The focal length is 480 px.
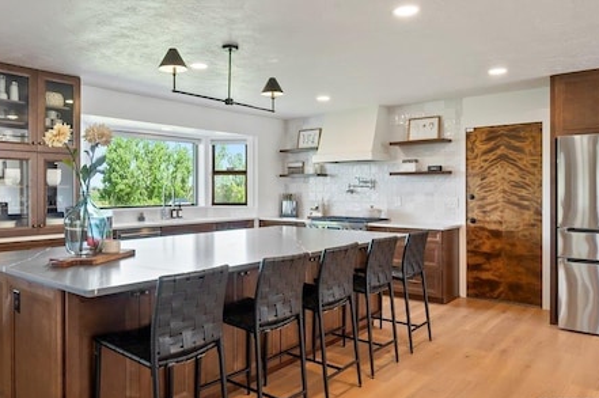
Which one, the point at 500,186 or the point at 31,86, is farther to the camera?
the point at 500,186

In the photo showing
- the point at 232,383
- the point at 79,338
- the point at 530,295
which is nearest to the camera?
the point at 79,338

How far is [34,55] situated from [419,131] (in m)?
4.32

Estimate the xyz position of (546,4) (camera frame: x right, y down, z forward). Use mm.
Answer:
(1428, -1129, 2858)

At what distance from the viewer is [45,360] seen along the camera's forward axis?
2.15 metres

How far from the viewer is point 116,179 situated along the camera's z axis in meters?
5.72

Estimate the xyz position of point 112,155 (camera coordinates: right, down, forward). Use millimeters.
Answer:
(-2296, -533, 5719)

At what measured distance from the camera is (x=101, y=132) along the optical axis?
2652 mm

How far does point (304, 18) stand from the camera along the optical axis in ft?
9.80

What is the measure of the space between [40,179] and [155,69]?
1453 millimetres

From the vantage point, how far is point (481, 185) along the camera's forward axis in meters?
5.68

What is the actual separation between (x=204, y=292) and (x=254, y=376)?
126 centimetres

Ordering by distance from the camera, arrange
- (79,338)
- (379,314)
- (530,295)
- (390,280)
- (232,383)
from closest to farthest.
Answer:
(79,338) < (232,383) < (390,280) < (379,314) < (530,295)

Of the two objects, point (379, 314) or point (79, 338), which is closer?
point (79, 338)

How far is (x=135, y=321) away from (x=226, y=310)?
1.77 ft

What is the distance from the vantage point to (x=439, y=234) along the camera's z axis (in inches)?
215

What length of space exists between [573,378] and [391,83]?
3004 millimetres

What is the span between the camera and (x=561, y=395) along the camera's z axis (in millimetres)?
3063

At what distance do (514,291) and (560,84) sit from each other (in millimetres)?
2273

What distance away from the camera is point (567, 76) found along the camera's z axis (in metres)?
4.51

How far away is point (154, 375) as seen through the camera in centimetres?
194

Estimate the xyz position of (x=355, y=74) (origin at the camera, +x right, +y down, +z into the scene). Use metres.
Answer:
(0.51, -1.17, 4.50)

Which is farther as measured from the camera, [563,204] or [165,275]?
[563,204]
